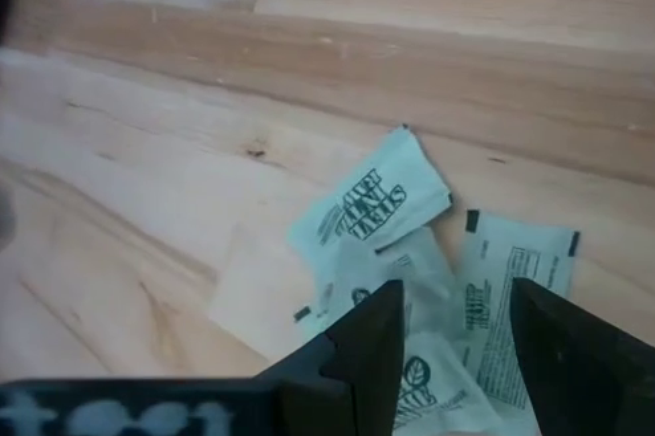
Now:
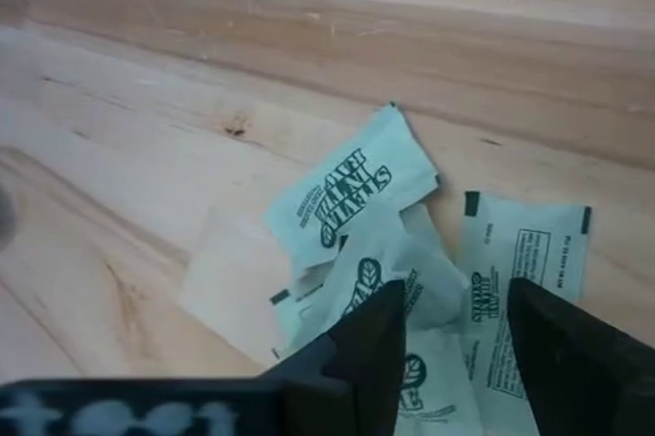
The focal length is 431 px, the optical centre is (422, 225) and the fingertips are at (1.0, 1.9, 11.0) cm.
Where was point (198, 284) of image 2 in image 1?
[226, 298]
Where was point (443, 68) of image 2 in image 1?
[452, 90]
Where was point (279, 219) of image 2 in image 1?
[300, 237]
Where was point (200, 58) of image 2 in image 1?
[219, 84]
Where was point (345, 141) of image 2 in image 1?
[361, 161]
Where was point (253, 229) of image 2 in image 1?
[277, 247]
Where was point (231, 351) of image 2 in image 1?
[260, 361]
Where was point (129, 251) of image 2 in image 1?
[160, 269]
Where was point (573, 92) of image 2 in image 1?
[574, 112]
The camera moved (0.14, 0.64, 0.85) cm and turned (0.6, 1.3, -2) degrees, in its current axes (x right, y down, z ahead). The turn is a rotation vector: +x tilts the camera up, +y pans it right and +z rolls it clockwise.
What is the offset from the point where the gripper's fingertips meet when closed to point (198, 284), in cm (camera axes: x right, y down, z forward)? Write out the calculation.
Match in image 1: (226, 298)
Lens distortion: small, but there's too little parallax to triangulate reliably
Estimated depth ≈ 16.9 cm
Right of the camera = (x − centre x) × depth / focal length = (198 − 422) × 16.9 / 431 = -8.8 cm
Down from the camera = (y − centre y) × depth / focal length = (284 − 225) × 16.9 / 431 = 2.3 cm
Offset = (right, down, depth) − fingertips = (-8.8, 2.3, 16.9) − (1.0, 1.9, 11.0) = (-9.8, 0.4, 5.9) cm
Would the fingertips close on that exact spot? no
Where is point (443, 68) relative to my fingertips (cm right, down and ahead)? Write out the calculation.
Match in image 1: (452, 90)
Lens distortion: small
With the camera's turn undone = (452, 90) rotated by (-0.6, -1.3, 2) degrees = (447, 96)
Disparity in y = 96 − 68 = 28 px
Pixels from centre = 96 − 225 = -129 px
Depth = (focal length × move down − pixels from centre × move ahead) / disparity = (431 × 0.64 − (-129) × 0.85) / 28 = (275.84 − (-109.65)) / 28 = 385.49 / 28 = 13.8 cm
Right of the camera = (x − centre x) × depth / focal length = (443 − 422) × 13.8 / 431 = 0.7 cm
Down from the camera = (y − centre y) × depth / focal length = (68 − 225) × 13.8 / 431 = -5.0 cm
Offset = (right, down, depth) − fingertips = (0.7, -5.0, 13.8) − (1.0, 1.9, 11.0) = (-0.3, -6.9, 2.8) cm
Would the fingertips close on that exact spot? no
